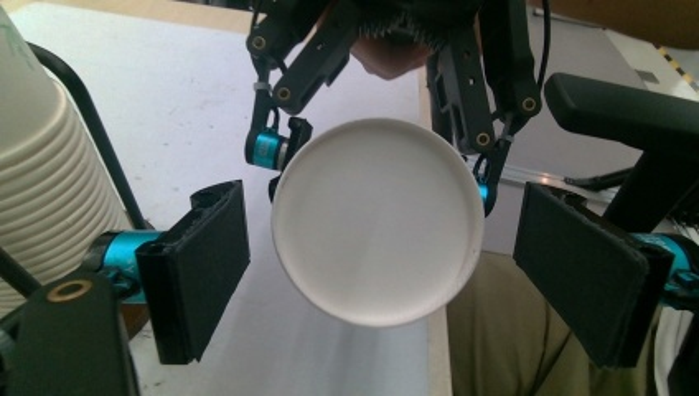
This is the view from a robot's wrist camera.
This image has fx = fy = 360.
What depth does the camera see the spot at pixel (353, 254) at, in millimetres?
About 97 millimeters.
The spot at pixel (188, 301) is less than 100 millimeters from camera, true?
yes
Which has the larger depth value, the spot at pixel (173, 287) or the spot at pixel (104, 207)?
Probably the spot at pixel (104, 207).
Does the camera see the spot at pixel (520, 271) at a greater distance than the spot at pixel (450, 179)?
yes
